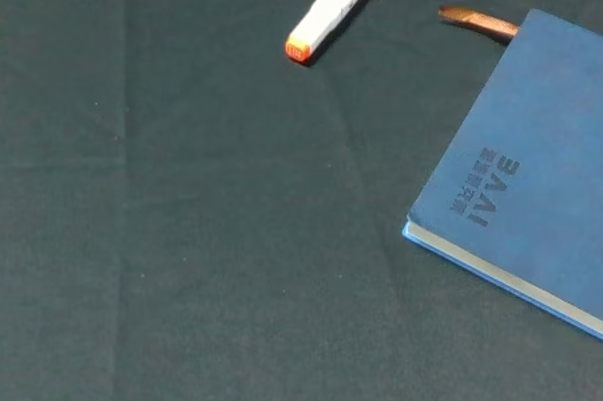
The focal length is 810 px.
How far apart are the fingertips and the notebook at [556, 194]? approx. 11.4 inches
